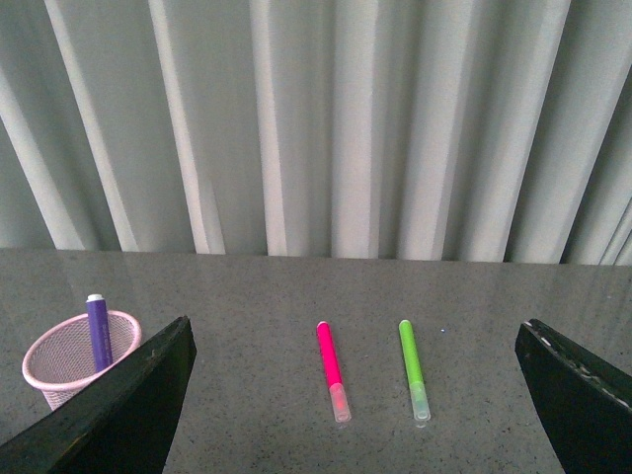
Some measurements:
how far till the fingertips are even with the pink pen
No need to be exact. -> About 231 mm.
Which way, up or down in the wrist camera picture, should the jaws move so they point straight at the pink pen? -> Down.
